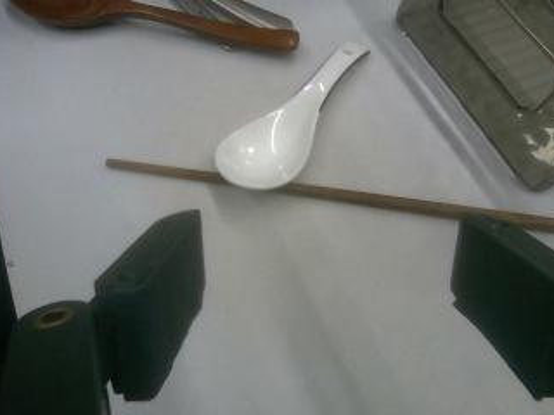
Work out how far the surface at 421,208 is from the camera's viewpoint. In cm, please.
19.6 cm
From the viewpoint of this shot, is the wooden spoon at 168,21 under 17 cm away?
Nope
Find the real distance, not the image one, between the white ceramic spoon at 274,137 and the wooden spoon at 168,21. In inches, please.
4.2 in
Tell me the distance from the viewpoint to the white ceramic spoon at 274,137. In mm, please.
199 mm
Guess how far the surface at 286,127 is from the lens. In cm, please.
20.3 cm
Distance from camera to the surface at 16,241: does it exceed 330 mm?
Nope
